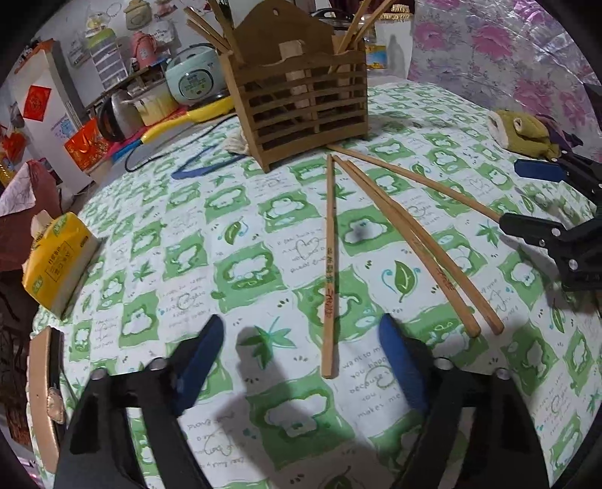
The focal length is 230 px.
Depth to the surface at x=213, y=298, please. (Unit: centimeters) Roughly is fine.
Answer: 15 centimeters
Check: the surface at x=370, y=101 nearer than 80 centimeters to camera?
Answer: yes
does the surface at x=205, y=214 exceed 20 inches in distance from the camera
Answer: no
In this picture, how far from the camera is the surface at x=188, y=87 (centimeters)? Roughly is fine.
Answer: 54 centimeters
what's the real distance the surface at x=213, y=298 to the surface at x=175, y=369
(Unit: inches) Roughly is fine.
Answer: 3 inches
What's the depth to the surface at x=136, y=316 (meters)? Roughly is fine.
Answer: 0.14 meters
